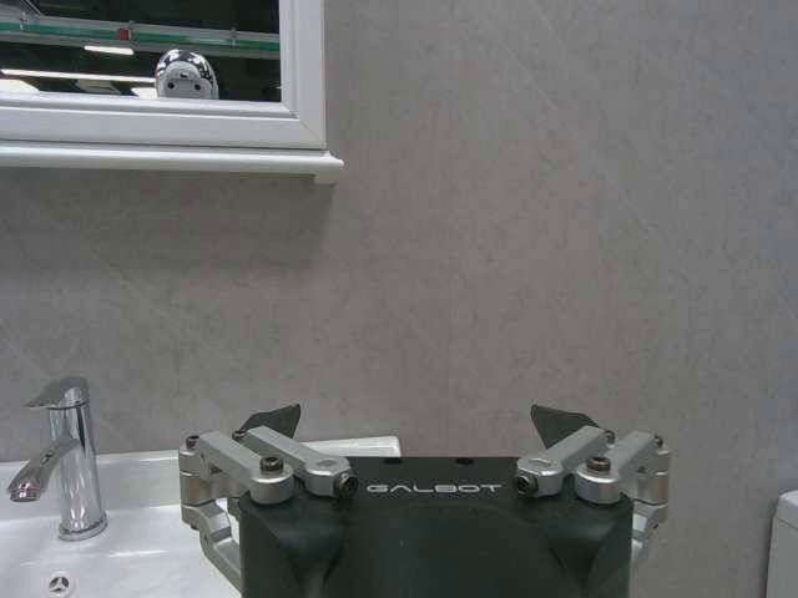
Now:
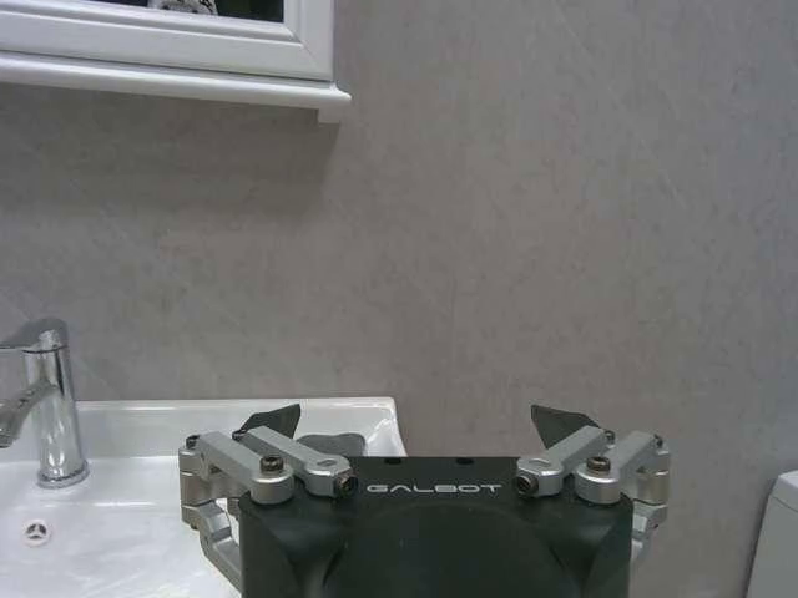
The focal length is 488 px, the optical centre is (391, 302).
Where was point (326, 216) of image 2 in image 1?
[325, 268]
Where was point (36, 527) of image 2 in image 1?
[59, 580]
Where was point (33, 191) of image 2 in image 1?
[55, 260]
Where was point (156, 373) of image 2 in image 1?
[170, 424]
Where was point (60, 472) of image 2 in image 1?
[81, 525]
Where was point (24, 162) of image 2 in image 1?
[48, 234]
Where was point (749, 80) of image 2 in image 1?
[707, 124]
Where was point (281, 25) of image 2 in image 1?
[278, 104]
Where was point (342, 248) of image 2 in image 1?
[341, 297]
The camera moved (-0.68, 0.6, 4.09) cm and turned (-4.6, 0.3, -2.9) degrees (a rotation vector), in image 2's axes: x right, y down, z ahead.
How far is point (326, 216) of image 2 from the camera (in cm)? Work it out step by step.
Same point in image 1: (325, 268)
Lens distortion: small
Without the rotation = (325, 268) rotated by (4.6, -0.3, 2.9) degrees = (325, 225)
Shift in y = 225 - 216 = 9 px, too small to triangulate
Depth by eye ~ 60.7 cm
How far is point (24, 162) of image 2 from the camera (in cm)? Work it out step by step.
Same point in image 1: (48, 234)
Lens distortion: small
Without the rotation = (48, 234) rotated by (4.6, -0.3, 2.9) degrees = (44, 175)
Shift in x = 44 - 24 = 20 px
Pixels from centre = 44 - 391 = -347 px
Depth = (focal length * move right - pixels from centre * move ahead) / shift = (488 * (-0.68) - (-347) * 4.09) / 20 = (-331.84 - (-1419.23)) / 20 = 1087.39 / 20 = 54.4 cm
